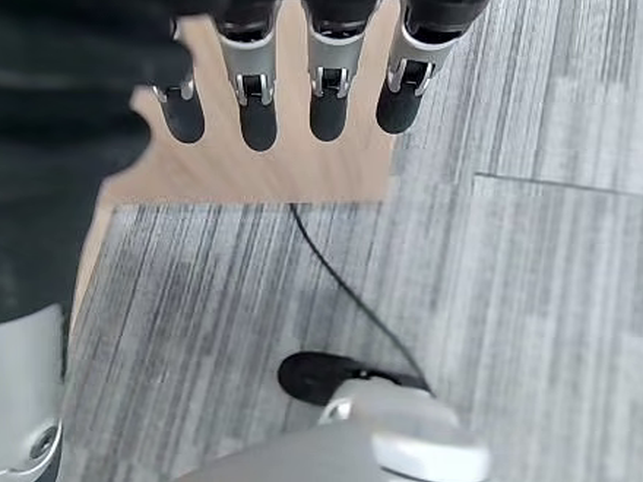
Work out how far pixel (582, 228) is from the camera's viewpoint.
Close to 64.4 cm.
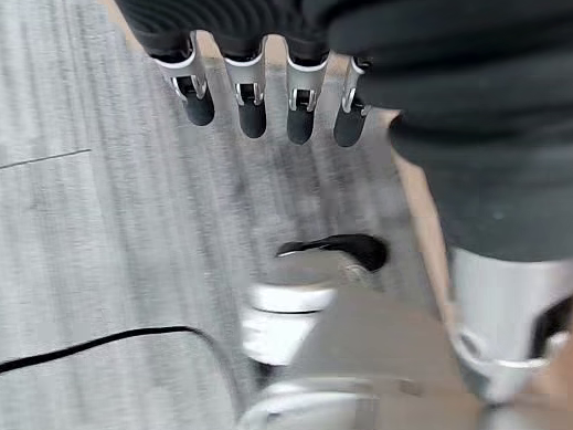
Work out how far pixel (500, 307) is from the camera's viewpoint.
Close to 6.6 cm.
